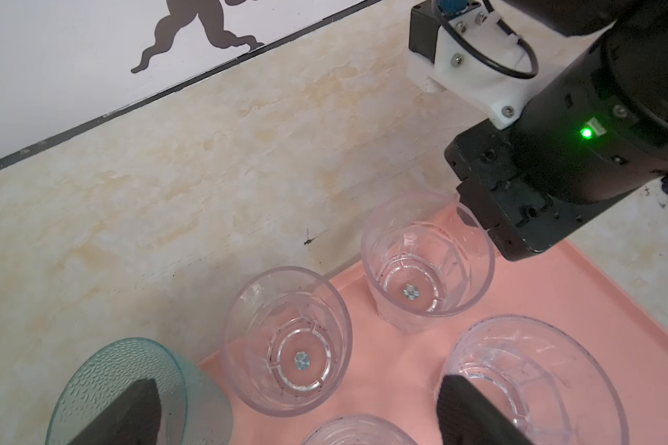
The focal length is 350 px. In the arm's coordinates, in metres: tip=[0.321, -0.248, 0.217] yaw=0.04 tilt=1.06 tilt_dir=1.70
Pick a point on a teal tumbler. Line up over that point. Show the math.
Teal tumbler: at (194, 430)
Going straight down, the gripper lands at: (327, 425)
Offset right in the picture ≈ -0.071 m
Offset up in the picture ≈ -0.001 m
Picture right, in the arm's axes = (cos(yaw), sin(yaw)) = (cos(0.04), sin(0.04)) = (0.999, 0.040)
Picture up, in the arm's axes = (-sin(yaw), cos(yaw)) = (-0.040, 0.999)
Move = offset right × picture right + offset up × picture up = -0.071 × (0.999, 0.040) + (-0.001) × (-0.040, 0.999) = (-0.071, -0.004) m
New position = tip + move = (0.321, -0.248) + (-0.071, -0.004) = (0.250, -0.252) m
Distance to move = √((-0.071)² + (-0.004)²) = 0.071 m
Lined up before the move (within 0.02 m)? 0.071 ≥ 0.02, so no
